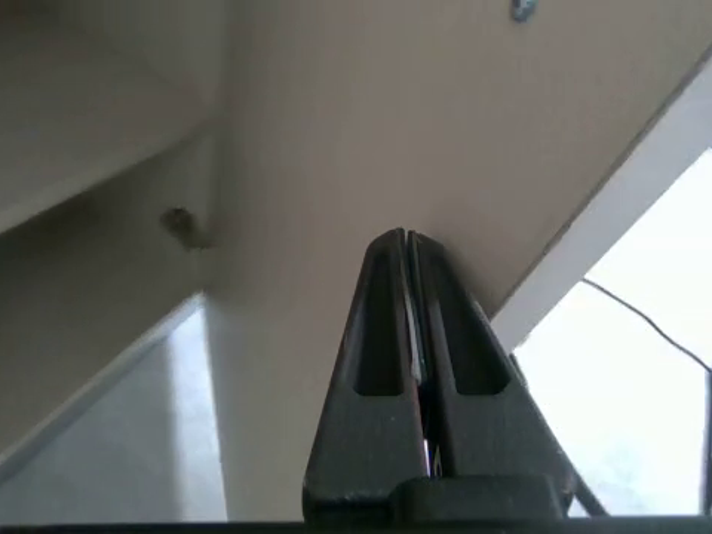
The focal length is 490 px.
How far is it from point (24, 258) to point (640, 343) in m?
1.176

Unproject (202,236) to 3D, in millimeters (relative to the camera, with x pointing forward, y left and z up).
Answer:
(591, 185, 37)

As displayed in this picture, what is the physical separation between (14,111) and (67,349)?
272mm

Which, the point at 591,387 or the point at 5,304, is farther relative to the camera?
the point at 591,387

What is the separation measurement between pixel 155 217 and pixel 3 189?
10.58 inches

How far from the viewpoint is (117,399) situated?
647 mm

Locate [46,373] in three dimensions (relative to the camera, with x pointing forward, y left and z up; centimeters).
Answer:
(52.7, 33.4, -11.5)

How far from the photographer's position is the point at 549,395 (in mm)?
899

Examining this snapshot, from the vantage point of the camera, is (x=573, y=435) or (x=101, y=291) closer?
(x=101, y=291)

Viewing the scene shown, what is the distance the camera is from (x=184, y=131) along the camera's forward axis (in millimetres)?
446

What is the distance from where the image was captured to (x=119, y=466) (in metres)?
0.601

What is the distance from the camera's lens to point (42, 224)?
63.7 centimetres

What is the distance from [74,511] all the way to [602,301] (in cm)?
108.5

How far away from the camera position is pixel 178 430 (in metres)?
0.649

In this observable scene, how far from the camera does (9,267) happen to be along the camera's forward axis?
0.583 metres

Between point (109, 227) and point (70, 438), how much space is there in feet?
0.891

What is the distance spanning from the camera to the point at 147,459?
2.021 ft

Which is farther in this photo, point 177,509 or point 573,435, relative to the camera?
point 573,435

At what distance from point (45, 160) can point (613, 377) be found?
1.036 m

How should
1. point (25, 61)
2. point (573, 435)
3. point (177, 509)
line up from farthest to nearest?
point (573, 435), point (177, 509), point (25, 61)

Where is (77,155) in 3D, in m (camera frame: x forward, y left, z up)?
(0.385, 0.218, 0.088)

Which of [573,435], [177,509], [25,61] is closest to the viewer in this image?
[25,61]

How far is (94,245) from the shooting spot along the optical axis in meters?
0.634
